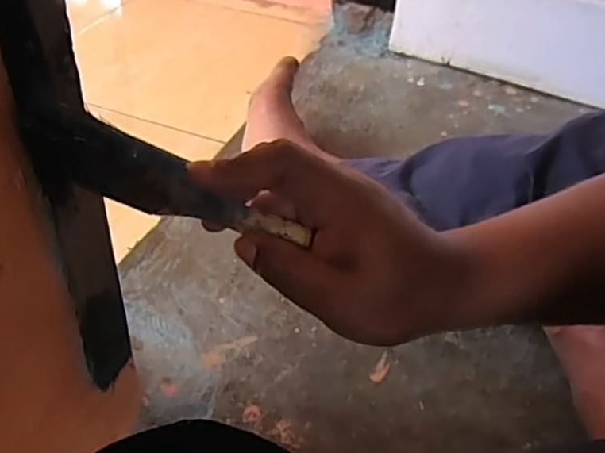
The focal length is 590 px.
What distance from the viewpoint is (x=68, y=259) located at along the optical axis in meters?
0.302

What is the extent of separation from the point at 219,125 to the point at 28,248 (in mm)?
558

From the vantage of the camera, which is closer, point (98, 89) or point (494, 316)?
point (494, 316)

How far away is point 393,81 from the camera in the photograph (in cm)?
87.6

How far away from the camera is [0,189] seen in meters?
0.236

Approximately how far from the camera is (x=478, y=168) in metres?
0.510

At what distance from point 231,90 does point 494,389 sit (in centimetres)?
56.6

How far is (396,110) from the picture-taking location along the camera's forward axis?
2.681ft

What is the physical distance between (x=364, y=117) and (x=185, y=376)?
44.9 cm

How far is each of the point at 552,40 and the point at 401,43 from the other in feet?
0.673

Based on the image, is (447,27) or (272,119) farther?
(447,27)

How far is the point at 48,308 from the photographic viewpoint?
29.0 cm

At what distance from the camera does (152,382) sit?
1.551 feet

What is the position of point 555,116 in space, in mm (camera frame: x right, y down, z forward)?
(329, -143, 830)

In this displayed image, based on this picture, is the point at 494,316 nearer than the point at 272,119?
Yes

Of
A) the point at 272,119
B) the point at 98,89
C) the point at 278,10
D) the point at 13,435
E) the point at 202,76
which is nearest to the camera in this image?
the point at 13,435

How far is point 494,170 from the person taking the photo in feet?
1.639

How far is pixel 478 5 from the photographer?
843 millimetres

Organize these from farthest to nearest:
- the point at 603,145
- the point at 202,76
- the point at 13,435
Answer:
the point at 202,76
the point at 603,145
the point at 13,435

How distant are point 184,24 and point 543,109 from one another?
0.586m

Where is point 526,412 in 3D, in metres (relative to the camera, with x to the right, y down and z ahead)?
(0.178, 0.151, 0.489)

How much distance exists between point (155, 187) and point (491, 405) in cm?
35.2

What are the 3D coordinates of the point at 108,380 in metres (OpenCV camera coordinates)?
(-0.131, 0.104, 0.381)
